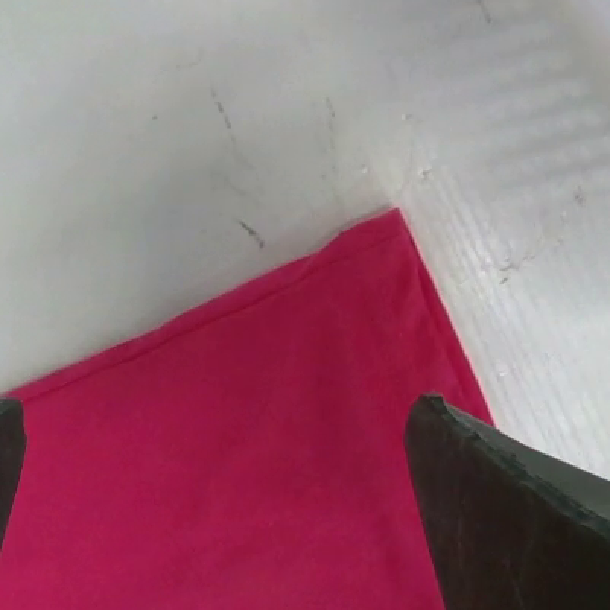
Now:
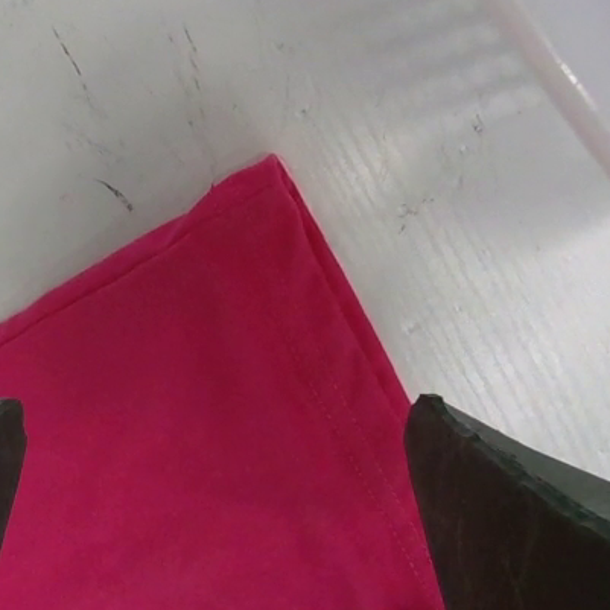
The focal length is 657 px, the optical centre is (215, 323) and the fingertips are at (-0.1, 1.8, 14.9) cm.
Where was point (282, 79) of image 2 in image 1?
[408, 145]
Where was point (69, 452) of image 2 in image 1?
[183, 459]
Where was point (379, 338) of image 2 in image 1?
[476, 376]
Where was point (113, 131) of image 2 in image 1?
[254, 179]
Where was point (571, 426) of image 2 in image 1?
out of view
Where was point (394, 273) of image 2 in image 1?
[493, 319]
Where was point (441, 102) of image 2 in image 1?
[547, 172]
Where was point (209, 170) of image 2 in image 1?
[338, 217]
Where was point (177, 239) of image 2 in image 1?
[305, 276]
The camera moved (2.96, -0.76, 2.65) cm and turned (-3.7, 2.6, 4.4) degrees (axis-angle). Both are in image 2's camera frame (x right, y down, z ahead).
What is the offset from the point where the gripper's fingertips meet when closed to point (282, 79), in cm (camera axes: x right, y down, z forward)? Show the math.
In image 1: (408, 145)
Lens distortion: small
Corrected for the turn = (408, 145) rotated by (3.7, -2.6, -4.4) degrees = (364, 88)
Parallax in x = 364 - 282 = 82 px
Pixels from centre = 364 - 215 = 149 px
Depth = (focal length · move right - pixels from centre · move ahead) / parallax = (657 · 2.96 - 149 · 2.65) / 82 = (1944.72 - 394.85) / 82 = 1549.87 / 82 = 18.9 cm
Right of the camera = (x - centre x) · depth / focal length = (282 - 215) · 18.9 / 657 = 1.9 cm
Down from the camera = (y - centre y) · depth / focal length = (79 - 323) · 18.9 / 657 = -7.0 cm
From the fingertips = (right, down, depth) - fingertips = (1.9, -7.0, 18.9) - (-0.1, 1.8, 14.9) = (2.0, -8.8, 4.0) cm
If I closed now, would that point be between the fingertips? no
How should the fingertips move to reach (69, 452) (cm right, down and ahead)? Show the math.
In image 1: (183, 459)
Lens distortion: small
Corrected for the turn = (183, 459) rotated by (3.7, -2.6, -4.4) degrees = (162, 419)
Parallax in x = 162 - 69 = 93 px
Pixels from centre = 162 - 215 = -53 px
Depth = (focal length · move right - pixels from centre · move ahead) / parallax = (657 · 2.96 - (-53) · 2.65) / 93 = (1944.72 - (-140.45)) / 93 = 2085.17 / 93 = 22.4 cm
Right of the camera = (x - centre x) · depth / focal length = (69 - 215) · 22.4 / 657 = -5.0 cm
Down from the camera = (y - centre y) · depth / focal length = (452 - 323) · 22.4 / 657 = 4.4 cm
From the fingertips = (right, down, depth) - fingertips = (-5.0, 4.4, 22.4) - (-0.1, 1.8, 14.9) = (-4.9, 2.6, 7.5) cm
If I closed now, would that point be between the fingertips? no
